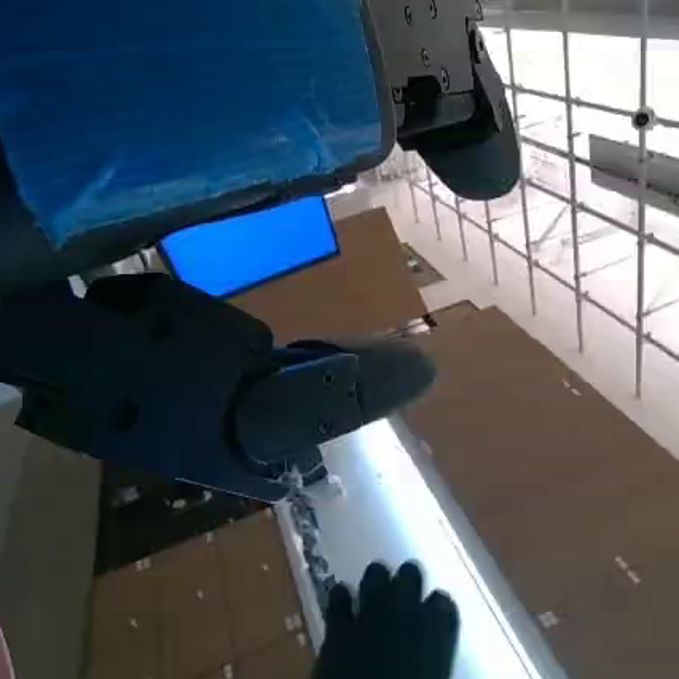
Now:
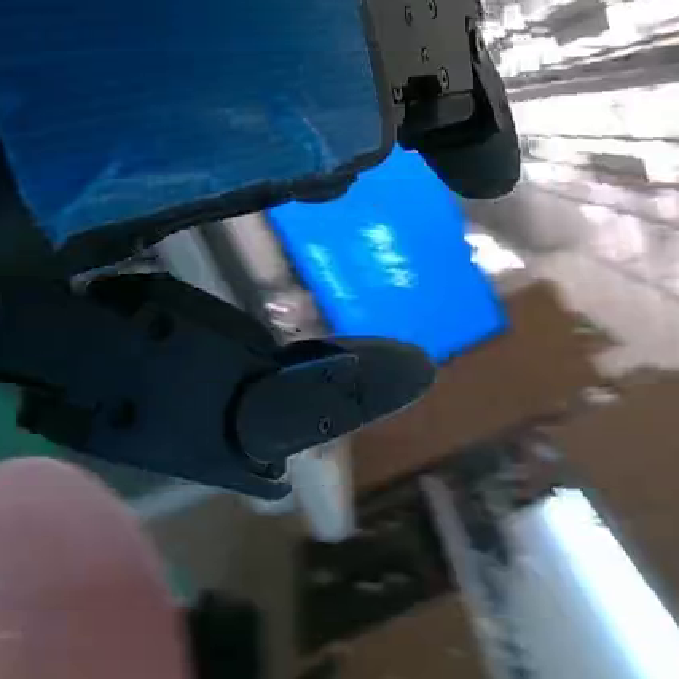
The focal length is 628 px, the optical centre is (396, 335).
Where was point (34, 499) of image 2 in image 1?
out of view
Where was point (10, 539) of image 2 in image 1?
out of view
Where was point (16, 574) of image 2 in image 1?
out of view
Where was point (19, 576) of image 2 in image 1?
out of view
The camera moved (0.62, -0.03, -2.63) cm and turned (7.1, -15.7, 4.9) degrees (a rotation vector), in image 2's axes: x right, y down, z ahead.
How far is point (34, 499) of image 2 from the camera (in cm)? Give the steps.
In image 1: out of view, so can't triangulate
Depth by eye ≈ 34.0 cm
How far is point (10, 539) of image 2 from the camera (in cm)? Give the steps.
In image 1: out of view, so can't triangulate
Depth by eye ≈ 34.0 cm
